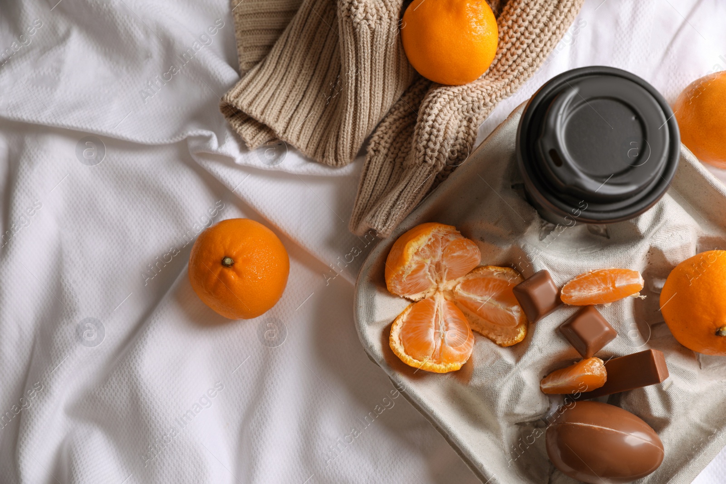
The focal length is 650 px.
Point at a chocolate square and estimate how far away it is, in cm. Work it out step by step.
Location: (588, 331)
Opposite edges: (562, 323), (613, 339)
Size in pixels = √((613 - 562)² + (339 - 323)²) = 53 px
Actual size ≈ 3.2 cm
Depth = focal length × actual size / size in pixels = 650 × 3.2 / 53 = 39.2 cm
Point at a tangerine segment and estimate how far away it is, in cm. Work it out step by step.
Location: (428, 260)
Opposite edges: (385, 279), (473, 242)
Size in pixels = √((473 - 385)² + (279 - 242)²) = 95 px
Actual size ≈ 6.0 cm
Depth = focal length × actual size / size in pixels = 650 × 6.0 / 95 = 41.1 cm
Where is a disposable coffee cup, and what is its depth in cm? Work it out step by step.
Location: (596, 147)
Opposite edges: (525, 186), (669, 106)
Size in pixels = √((669 - 525)² + (186 - 106)²) = 165 px
Actual size ≈ 8.9 cm
Depth = focal length × actual size / size in pixels = 650 × 8.9 / 165 = 35.1 cm
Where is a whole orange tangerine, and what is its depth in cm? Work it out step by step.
Location: (239, 268)
Opposite edges: (203, 232), (274, 304)
Size in pixels = √((274 - 203)² + (304 - 232)²) = 101 px
Actual size ≈ 6.7 cm
Depth = focal length × actual size / size in pixels = 650 × 6.7 / 101 = 43.1 cm
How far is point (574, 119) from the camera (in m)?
0.353
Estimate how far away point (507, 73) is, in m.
0.434
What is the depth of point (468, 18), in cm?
39.7
